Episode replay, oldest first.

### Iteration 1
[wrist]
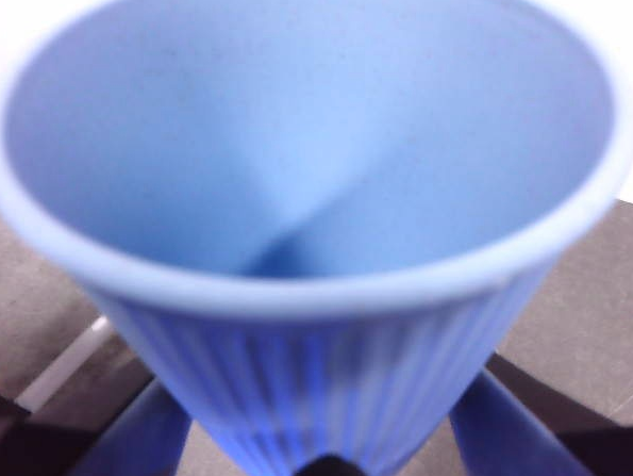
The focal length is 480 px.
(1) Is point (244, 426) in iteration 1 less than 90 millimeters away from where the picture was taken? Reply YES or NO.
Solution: YES

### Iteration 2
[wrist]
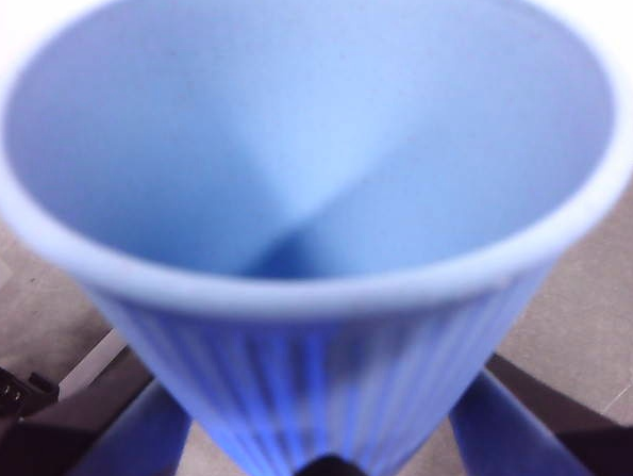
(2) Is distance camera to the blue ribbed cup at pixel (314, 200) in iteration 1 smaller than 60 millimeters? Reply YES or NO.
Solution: NO
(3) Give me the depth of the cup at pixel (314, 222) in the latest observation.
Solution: 132 millimeters
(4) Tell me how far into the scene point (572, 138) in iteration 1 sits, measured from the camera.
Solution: 66 millimeters
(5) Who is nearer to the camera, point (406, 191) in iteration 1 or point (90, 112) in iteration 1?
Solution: Point (90, 112) in iteration 1
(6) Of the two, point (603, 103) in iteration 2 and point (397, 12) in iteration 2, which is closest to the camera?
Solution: Point (603, 103) in iteration 2
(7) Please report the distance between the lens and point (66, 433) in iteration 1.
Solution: 69 millimeters
